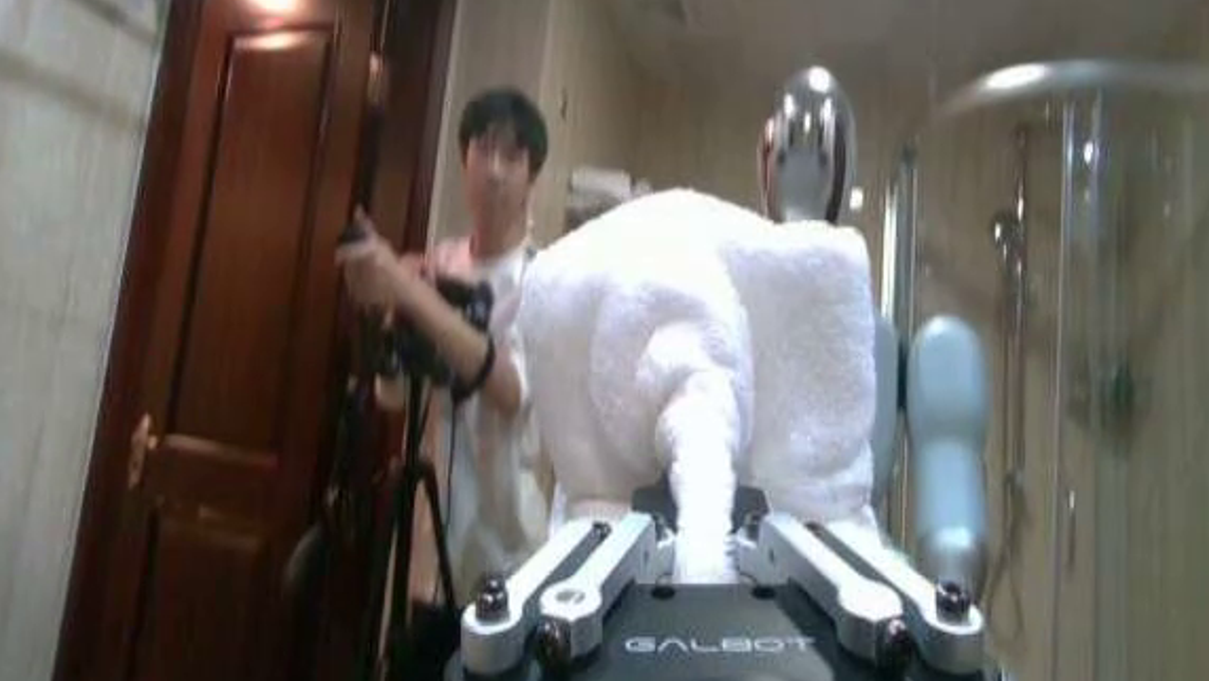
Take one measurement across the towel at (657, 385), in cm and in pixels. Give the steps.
True span ≈ 10.9 cm
Endpoints: (533, 385), (873, 385)
Apparent span = 873 - 533 = 340 px
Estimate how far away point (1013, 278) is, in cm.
220.8
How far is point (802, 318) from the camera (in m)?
0.211
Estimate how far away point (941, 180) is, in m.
2.308
